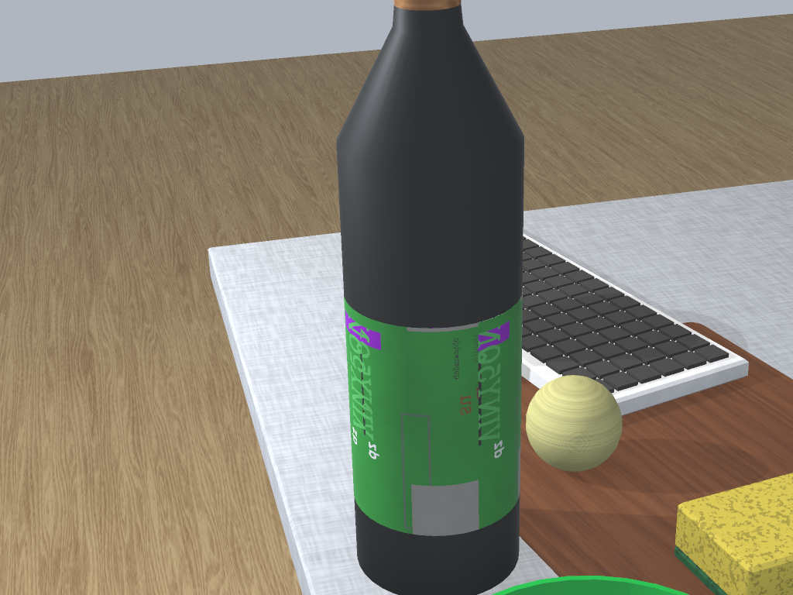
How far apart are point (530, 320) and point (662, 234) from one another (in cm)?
24.1

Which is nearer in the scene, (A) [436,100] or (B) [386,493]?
(A) [436,100]

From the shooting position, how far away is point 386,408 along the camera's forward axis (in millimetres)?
613

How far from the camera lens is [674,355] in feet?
2.817

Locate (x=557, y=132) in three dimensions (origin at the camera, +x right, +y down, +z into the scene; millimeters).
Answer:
(517, -530, 4080)

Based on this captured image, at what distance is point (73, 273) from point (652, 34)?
301.6 centimetres

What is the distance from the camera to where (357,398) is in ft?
2.064

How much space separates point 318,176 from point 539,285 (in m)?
2.828

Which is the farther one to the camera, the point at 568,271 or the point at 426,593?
the point at 568,271

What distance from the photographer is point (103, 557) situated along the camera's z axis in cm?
205.6

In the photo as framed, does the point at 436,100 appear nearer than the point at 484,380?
Yes

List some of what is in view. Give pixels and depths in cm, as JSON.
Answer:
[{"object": "bottle", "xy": [433, 310], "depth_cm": 58.4}]

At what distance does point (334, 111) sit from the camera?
437.4cm

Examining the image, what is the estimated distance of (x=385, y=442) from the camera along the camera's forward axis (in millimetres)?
622

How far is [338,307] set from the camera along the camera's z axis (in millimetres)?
983

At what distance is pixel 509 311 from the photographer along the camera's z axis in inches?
23.81

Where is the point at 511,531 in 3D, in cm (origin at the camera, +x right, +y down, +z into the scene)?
(6.0, 12.2, 66.1)

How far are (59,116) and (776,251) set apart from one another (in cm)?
371.5
